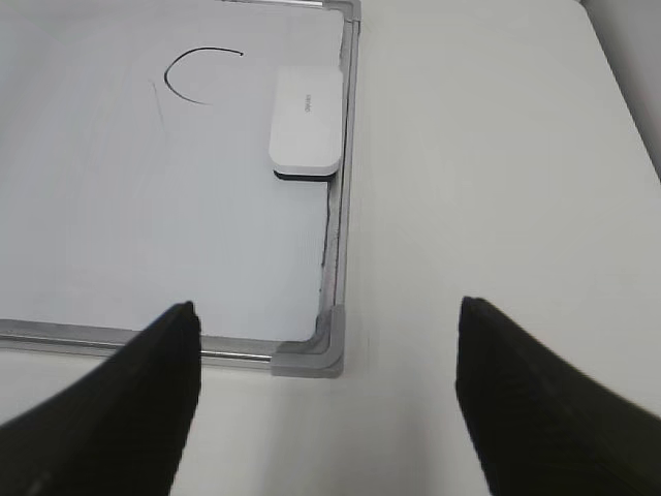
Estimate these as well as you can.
**Question:** Could you work out the distance between the spot at (x=419, y=28) and the spot at (x=24, y=328)? Give it in metres.
**Answer:** Looks like 0.488 m.

**Question:** Where along the depth axis is the spot at (x=419, y=28), counting from the camera? Give it in metres.
**Answer:** 0.582 m or so.

**Question:** Is the spot at (x=602, y=161) in front of the spot at (x=249, y=368), as seen from the camera? Reply YES or NO.
**Answer:** NO

**Question:** How far is the spot at (x=511, y=18) from where the picture was taken? Give it in metres.
**Answer:** Maybe 0.603 m.

**Question:** Which is further off, the spot at (x=390, y=151) or the spot at (x=367, y=413)?
**Answer:** The spot at (x=390, y=151) sits farther back.

